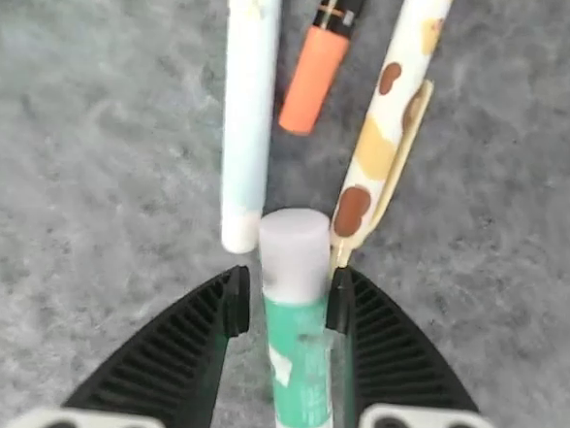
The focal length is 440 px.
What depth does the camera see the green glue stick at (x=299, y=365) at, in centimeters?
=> about 13.4cm
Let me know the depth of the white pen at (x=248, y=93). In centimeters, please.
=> about 11.6cm
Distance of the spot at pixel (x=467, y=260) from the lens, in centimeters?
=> about 14.2cm
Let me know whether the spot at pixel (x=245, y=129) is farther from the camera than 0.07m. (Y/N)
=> Y
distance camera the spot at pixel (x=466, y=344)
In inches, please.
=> about 6.0in
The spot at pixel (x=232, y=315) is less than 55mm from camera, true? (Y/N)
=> N
